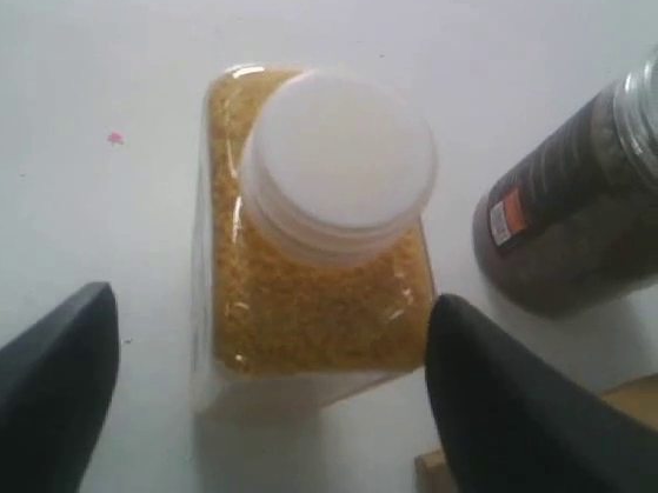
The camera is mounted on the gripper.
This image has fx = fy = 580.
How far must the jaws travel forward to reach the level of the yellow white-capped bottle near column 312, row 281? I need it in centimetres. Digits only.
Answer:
0.9
